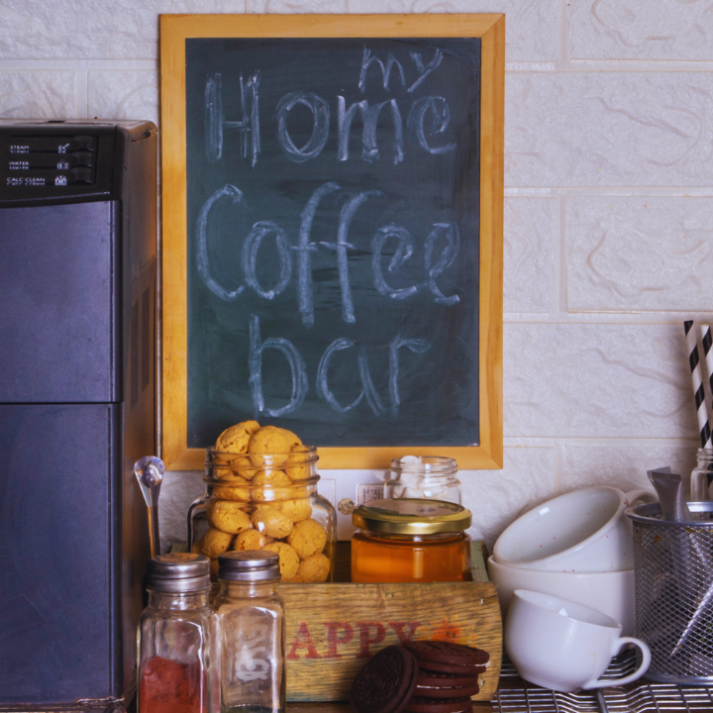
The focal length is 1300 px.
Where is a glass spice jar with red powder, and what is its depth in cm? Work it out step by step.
Pixel: (178, 639)
Opposite edges: (178, 554), (178, 712)
Size in the image = 712 - 554 = 158 px
Actual size: about 8.7 cm
Depth = focal length * actual size / size in the image = 1300 * 8.7 / 158 = 71.6 cm
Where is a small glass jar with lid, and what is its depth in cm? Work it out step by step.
Pixel: (251, 632)
Opposite edges: (247, 550), (254, 712)
Size in the image = sqrt((254 - 247)^2 + (712 - 550)^2) = 162 px
Actual size: about 9.1 cm
Depth = focal length * actual size / size in the image = 1300 * 9.1 / 162 = 73.0 cm
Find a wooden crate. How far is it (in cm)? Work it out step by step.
Pixel: (378, 626)
Opposite edges: (285, 641), (498, 608)
Size in the image = sqrt((498 - 285)^2 + (641 - 608)^2) = 216 px
Actual size: about 12.4 cm
Depth = focal length * actual size / size in the image = 1300 * 12.4 / 216 = 74.6 cm
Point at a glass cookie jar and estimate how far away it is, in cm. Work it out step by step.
Pixel: (265, 511)
Opposite edges: (205, 488), (334, 538)
Size in the image = sqrt((334 - 205)^2 + (538 - 488)^2) = 138 px
Actual size: about 8.4 cm
Depth = focal length * actual size / size in the image = 1300 * 8.4 / 138 = 79.1 cm
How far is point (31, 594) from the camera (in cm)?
71.4
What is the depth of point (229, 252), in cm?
89.2
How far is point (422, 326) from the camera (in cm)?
89.2
